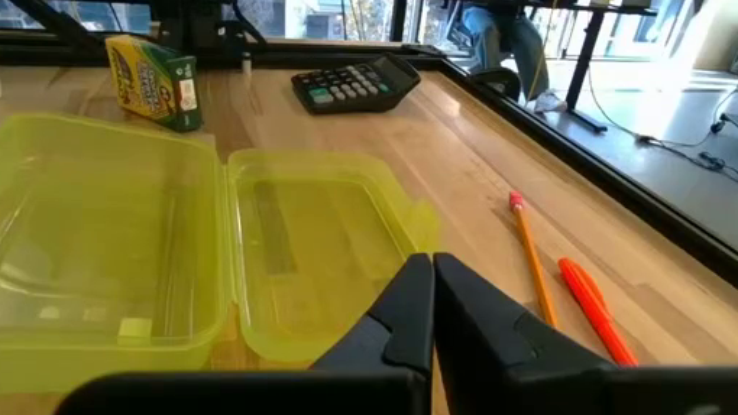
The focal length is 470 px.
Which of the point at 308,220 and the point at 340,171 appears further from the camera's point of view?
the point at 340,171

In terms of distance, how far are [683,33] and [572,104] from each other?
5.516 feet

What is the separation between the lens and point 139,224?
1.140ft

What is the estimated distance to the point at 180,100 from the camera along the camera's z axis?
0.466m

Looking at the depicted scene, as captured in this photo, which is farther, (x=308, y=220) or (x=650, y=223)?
(x=650, y=223)

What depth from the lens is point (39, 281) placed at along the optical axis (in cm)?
29.1

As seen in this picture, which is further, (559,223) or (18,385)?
(559,223)

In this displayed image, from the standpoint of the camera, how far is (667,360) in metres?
0.282

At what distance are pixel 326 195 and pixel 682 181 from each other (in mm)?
2791

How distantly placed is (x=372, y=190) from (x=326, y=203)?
5.0 cm

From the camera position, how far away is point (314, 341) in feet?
0.868

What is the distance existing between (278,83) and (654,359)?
0.539m

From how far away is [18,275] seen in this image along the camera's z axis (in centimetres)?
29.4

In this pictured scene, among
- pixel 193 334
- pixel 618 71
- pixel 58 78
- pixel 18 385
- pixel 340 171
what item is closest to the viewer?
pixel 18 385

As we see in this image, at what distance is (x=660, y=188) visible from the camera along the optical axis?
244.9 cm

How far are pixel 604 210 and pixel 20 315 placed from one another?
1.480ft

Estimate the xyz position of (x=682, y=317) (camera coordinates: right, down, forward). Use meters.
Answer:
(0.217, 0.076, 0.317)

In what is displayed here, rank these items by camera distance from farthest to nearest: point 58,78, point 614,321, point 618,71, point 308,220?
point 618,71
point 58,78
point 308,220
point 614,321

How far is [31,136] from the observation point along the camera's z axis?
0.351 meters

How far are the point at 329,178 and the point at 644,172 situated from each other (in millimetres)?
2714

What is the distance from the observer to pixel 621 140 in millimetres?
2987

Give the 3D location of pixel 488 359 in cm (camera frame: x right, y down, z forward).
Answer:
(1.6, 2.1, 6.5)

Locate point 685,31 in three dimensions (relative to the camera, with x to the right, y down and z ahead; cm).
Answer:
(276.9, -154.6, 391.7)
